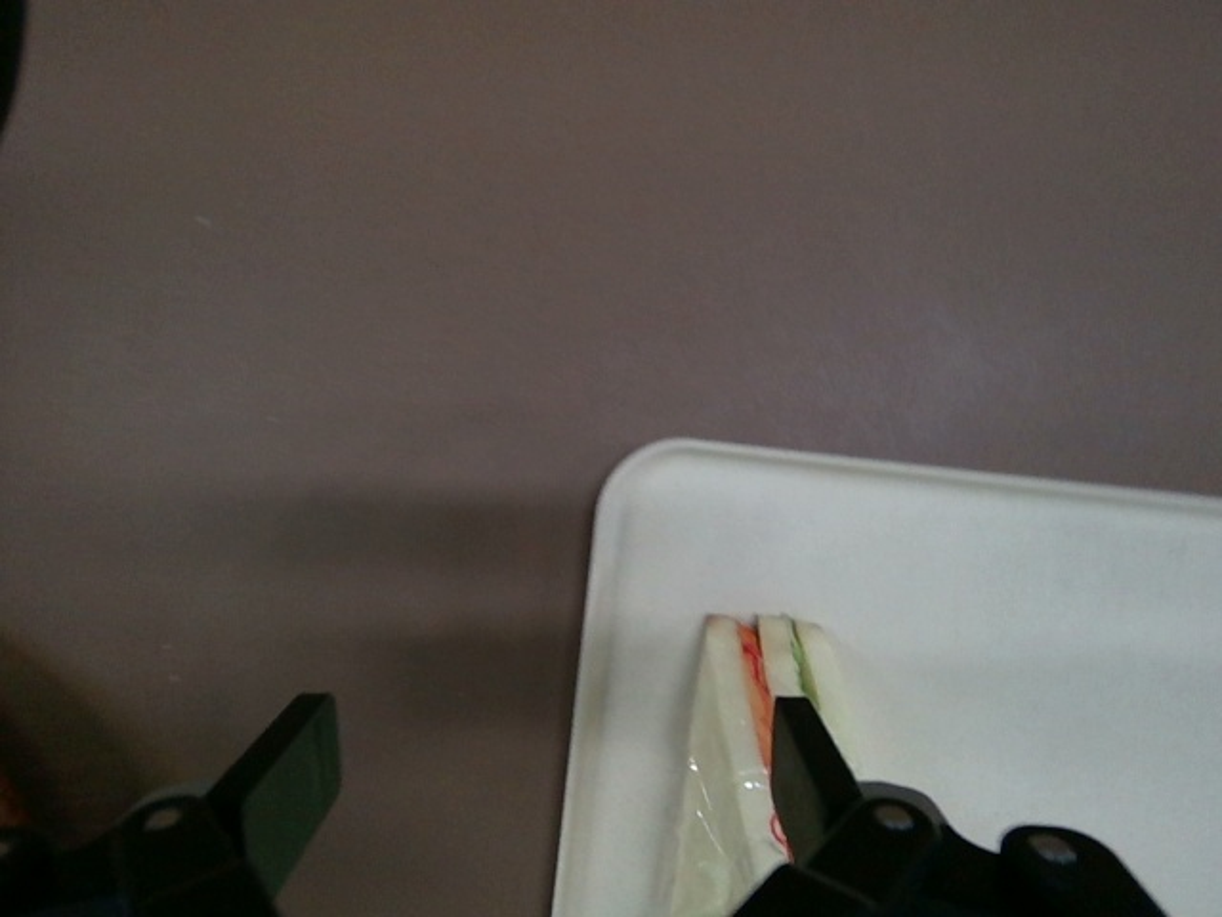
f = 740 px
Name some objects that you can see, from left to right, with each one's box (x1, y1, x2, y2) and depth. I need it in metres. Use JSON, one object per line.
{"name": "white tray", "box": [552, 441, 1222, 917], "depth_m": 0.295}
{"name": "wrapped sandwich", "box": [668, 617, 852, 917], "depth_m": 0.245}

